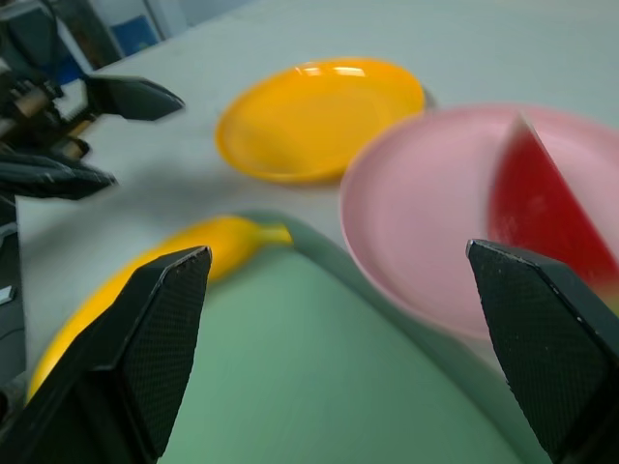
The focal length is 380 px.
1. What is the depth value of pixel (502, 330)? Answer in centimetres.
It's 8.7 centimetres away.
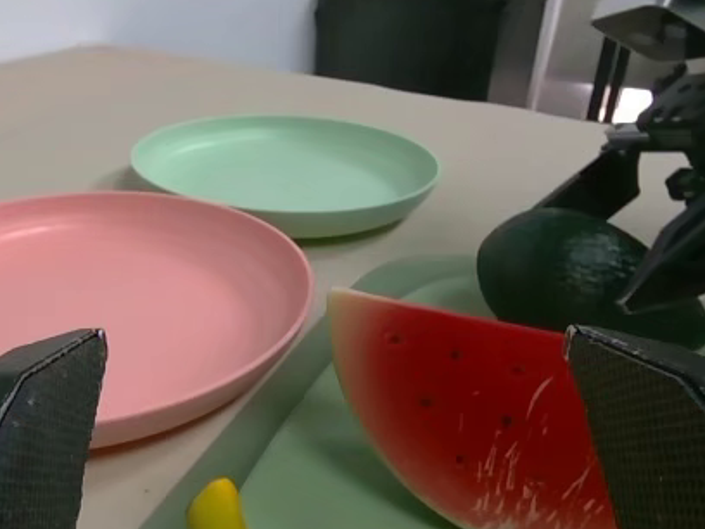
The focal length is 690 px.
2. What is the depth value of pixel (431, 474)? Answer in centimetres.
It's 17.9 centimetres away.
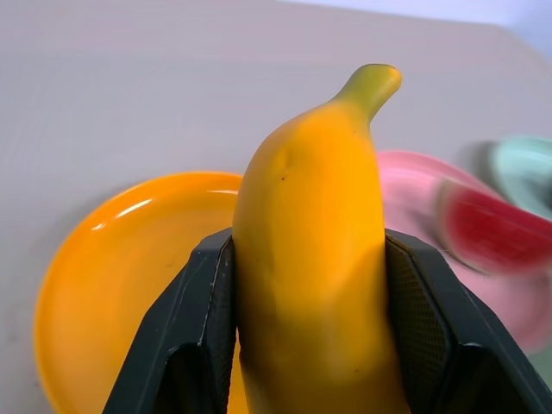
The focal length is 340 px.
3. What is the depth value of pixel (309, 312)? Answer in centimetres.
It's 7.2 centimetres away.
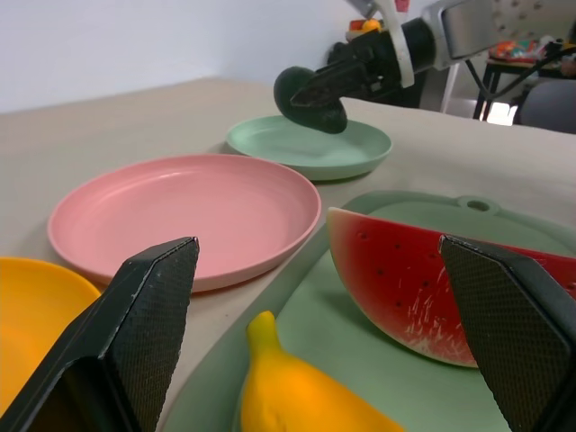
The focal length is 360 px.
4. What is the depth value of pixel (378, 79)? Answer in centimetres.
It's 31.0 centimetres away.
